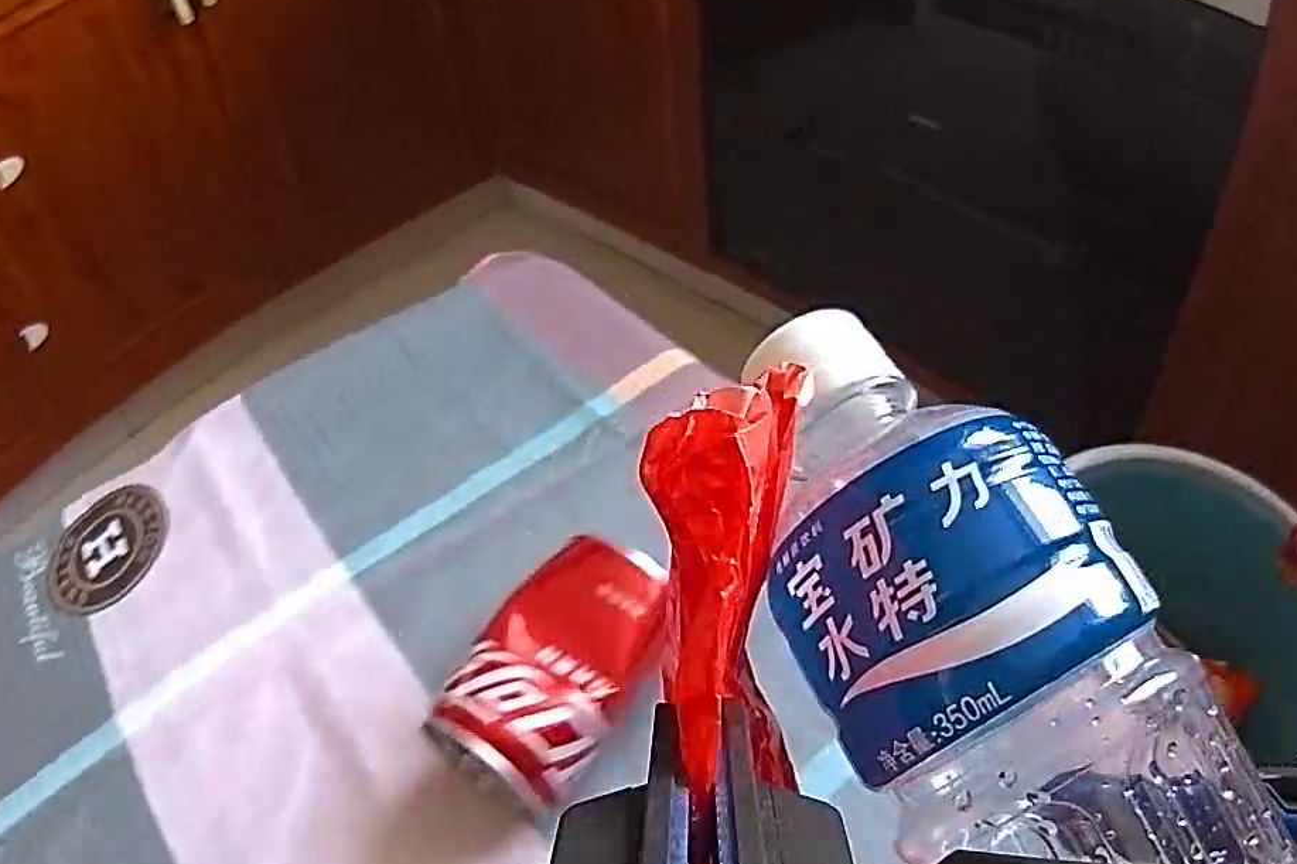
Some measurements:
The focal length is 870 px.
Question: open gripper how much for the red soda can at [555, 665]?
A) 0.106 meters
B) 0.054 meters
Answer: B

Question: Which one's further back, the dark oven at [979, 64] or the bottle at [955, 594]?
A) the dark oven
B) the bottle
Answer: A

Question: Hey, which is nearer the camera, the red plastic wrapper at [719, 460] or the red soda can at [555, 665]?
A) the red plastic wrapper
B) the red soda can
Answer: A

